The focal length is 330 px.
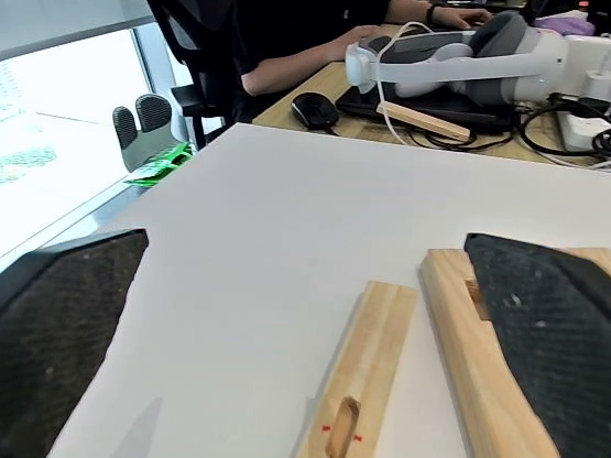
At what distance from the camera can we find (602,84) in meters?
0.442

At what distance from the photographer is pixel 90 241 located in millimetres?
73

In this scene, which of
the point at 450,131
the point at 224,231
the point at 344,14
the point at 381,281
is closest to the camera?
the point at 381,281

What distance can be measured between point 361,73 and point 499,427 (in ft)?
1.503

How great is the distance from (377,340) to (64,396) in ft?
0.622

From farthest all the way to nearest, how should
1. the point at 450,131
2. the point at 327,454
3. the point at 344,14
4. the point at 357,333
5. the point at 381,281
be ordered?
the point at 344,14, the point at 450,131, the point at 381,281, the point at 357,333, the point at 327,454

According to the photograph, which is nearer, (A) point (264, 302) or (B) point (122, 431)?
(B) point (122, 431)

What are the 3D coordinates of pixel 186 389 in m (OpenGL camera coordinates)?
(-0.079, -0.106, -0.222)

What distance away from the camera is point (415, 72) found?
1.555ft

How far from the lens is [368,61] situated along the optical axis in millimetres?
484

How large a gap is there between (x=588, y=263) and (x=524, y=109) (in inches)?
21.80

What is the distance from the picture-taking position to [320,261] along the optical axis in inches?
12.04

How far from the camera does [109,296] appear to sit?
0.078 m

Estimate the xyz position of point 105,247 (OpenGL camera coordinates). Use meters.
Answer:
(-0.045, -0.004, -0.076)

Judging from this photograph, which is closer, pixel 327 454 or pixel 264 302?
pixel 327 454

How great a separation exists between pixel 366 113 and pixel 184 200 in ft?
1.035

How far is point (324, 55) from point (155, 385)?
0.857 m

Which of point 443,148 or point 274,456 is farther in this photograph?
point 443,148

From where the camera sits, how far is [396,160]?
0.437 metres

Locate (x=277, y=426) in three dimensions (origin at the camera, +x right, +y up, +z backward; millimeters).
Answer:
(-17, -120, -202)

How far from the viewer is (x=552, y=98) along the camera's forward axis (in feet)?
1.558

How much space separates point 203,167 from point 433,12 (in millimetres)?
985

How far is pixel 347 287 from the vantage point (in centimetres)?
28.0
